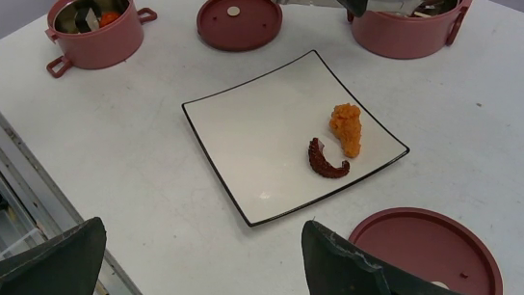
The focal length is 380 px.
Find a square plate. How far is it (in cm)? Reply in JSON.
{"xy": [254, 128], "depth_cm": 50.7}
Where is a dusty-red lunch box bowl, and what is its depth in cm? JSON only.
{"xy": [84, 22], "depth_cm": 64.2}
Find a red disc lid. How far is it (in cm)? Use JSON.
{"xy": [420, 241], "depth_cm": 40.1}
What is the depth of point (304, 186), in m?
0.451
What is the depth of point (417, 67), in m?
0.545
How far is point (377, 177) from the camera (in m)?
0.455
